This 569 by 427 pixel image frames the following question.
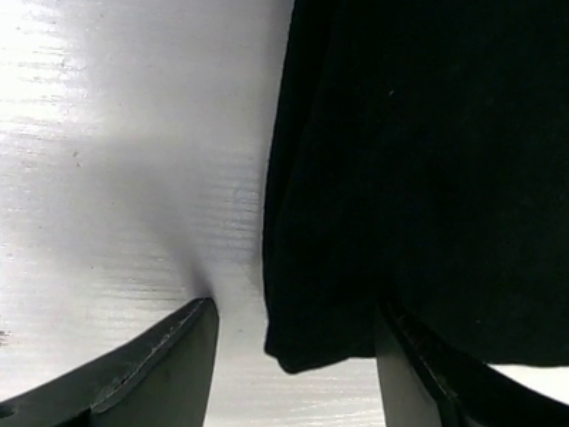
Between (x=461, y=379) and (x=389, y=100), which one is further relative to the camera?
(x=389, y=100)

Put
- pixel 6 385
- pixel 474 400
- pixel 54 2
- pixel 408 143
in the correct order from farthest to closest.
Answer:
pixel 6 385, pixel 408 143, pixel 54 2, pixel 474 400

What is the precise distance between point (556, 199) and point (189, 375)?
0.315 ft

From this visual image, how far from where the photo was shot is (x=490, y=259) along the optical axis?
0.143 meters

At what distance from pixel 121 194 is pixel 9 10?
1.62 inches

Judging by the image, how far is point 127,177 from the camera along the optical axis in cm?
12.2

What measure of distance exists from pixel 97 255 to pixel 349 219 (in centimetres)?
6.0

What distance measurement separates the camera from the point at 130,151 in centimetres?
11.9

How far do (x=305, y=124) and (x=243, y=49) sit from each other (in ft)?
0.062

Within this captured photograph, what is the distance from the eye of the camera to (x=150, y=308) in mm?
146

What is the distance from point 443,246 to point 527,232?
2.2cm

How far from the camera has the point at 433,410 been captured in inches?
2.92

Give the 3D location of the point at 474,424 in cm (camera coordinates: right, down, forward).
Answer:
(2.2, 2.4, 6.1)

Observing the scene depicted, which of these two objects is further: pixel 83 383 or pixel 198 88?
pixel 198 88

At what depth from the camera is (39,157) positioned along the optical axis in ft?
0.384

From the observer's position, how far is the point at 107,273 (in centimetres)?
13.8

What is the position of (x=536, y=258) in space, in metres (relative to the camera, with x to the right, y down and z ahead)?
(0.068, 0.012, 0.144)

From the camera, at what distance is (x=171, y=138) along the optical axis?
0.118 meters

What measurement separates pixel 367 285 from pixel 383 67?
2.30 inches

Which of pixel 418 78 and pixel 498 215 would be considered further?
pixel 498 215

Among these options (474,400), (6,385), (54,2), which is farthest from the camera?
(6,385)

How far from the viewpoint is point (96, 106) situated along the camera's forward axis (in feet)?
0.368

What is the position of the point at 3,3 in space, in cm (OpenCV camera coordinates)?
(-4.8, -3.6, 9.9)
